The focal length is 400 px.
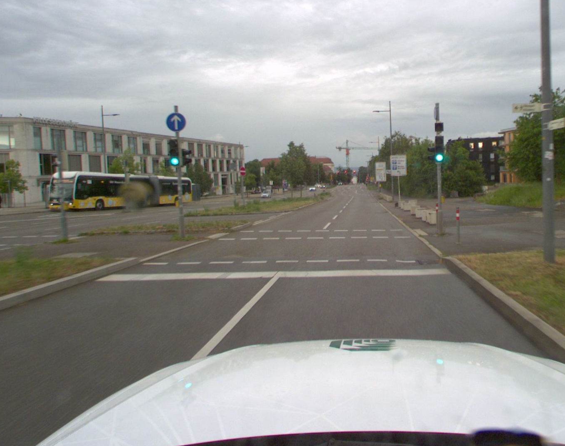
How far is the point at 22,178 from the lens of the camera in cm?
6667

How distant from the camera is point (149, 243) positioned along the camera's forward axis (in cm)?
1271

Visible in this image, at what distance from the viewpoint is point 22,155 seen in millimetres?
66345

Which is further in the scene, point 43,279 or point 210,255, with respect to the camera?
point 210,255

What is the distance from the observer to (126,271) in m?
8.43

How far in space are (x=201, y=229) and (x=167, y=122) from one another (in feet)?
14.0

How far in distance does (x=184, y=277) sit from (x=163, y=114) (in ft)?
22.8

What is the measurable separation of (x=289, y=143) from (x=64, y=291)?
39.5m

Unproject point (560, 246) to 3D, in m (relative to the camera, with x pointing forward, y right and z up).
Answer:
(8.33, 6.40, -0.57)

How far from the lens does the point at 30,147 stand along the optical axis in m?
67.2

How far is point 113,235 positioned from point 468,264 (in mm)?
12938

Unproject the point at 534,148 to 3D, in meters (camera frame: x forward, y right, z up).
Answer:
(22.58, 15.89, 4.52)

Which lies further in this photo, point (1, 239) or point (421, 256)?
point (1, 239)

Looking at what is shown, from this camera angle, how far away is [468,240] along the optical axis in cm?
1050

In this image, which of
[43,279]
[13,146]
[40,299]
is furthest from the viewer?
[13,146]

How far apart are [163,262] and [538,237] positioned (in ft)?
30.8

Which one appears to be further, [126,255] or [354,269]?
[126,255]

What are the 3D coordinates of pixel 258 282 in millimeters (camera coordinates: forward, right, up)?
(6879, -306, -944)

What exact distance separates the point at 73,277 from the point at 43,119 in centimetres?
7149

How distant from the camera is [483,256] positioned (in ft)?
25.0

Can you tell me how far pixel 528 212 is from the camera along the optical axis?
18001mm

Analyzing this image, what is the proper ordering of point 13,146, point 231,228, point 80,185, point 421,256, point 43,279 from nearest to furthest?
point 43,279, point 421,256, point 231,228, point 80,185, point 13,146

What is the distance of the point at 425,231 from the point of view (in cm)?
1348
